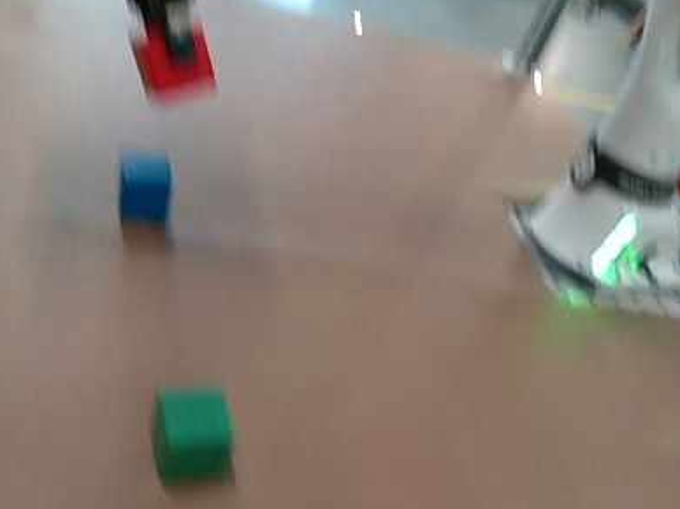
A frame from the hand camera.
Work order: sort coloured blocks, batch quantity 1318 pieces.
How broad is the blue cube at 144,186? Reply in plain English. Close to 4.9 cm.
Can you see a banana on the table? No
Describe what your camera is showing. A blurry view of a brownish tabletop with a blue block and a green block, a red object at the top, and a pale robot base with a green light on the right.
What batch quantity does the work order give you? The batch quantity is 1318 pieces.
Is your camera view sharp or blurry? Blurry
